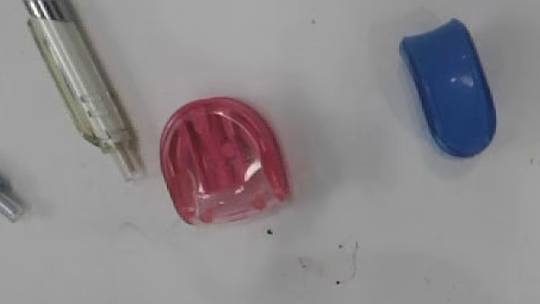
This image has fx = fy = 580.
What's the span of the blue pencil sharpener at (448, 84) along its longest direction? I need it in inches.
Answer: About 1.5 in, I think.
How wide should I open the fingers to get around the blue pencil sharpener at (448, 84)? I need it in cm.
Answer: About 1.9 cm across.
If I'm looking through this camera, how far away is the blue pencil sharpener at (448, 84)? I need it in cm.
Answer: Its depth is about 16.2 cm.
